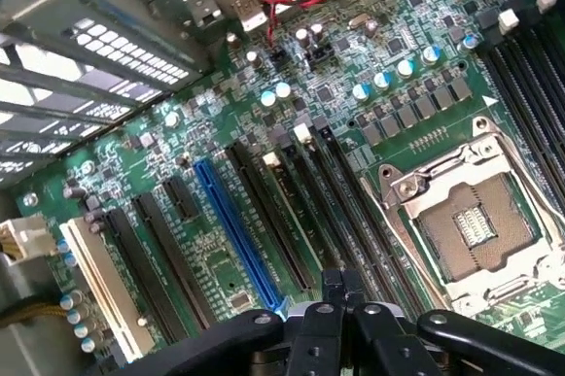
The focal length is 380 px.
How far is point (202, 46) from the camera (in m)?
0.212
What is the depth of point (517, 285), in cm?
19.9
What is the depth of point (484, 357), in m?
0.090
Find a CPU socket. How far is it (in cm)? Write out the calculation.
Position in the image: (476, 231)
Edges: (444, 155), (513, 295)
Size in the image = √((513 − 444)² + (295 − 155)²) = 156 px
Physical size ≈ 8.3 cm
Distance = focal length × physical size / size in the image = 380 × 8.3 / 156 = 20.2 cm
